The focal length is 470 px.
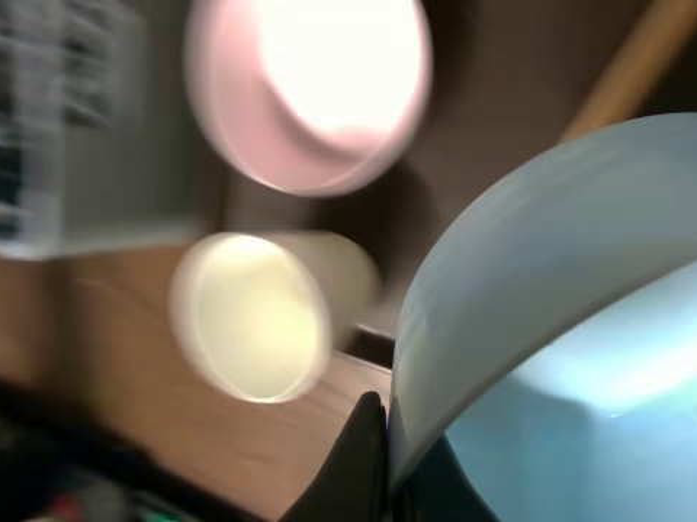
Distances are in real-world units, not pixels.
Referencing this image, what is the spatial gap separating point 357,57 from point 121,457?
1.175ft

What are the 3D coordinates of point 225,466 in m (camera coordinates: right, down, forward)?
(-0.089, 0.150, 0.352)

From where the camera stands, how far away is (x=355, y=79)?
25.0 centimetres

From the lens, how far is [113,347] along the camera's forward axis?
14.94 inches

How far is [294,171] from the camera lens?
9.71 inches

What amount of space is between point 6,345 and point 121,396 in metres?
0.135

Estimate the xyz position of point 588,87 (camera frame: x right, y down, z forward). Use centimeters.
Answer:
(11.1, -8.0, 20.7)

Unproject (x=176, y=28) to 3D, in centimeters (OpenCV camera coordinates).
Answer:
(-9.5, -13.0, 26.9)

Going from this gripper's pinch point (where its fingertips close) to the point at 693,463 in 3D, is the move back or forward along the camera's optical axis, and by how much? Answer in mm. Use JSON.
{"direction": "forward", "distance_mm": 35}

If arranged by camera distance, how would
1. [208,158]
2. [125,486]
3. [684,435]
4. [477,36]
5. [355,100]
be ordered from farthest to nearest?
[125,486]
[208,158]
[355,100]
[477,36]
[684,435]

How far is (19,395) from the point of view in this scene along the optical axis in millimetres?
442

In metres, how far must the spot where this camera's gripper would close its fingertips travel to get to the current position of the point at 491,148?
0.176

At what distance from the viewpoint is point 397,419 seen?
8.0 centimetres

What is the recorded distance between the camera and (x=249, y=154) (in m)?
0.241

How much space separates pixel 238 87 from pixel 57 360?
0.301 m

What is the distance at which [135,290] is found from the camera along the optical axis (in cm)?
35.8

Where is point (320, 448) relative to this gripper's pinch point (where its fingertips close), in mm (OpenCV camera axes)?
(-26, 90, 219)

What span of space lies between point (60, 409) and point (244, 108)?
0.332 metres

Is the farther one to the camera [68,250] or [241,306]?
[68,250]

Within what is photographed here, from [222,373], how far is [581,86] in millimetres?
211

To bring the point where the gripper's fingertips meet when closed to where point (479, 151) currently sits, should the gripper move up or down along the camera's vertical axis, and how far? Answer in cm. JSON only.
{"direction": "up", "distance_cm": 9.0}

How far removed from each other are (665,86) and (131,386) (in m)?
0.399

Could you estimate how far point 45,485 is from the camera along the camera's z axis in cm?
39.0

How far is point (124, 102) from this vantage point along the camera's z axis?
0.840 feet

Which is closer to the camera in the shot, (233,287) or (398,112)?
(233,287)

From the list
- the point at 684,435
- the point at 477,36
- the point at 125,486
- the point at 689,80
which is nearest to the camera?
the point at 684,435

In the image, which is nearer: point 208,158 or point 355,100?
point 355,100
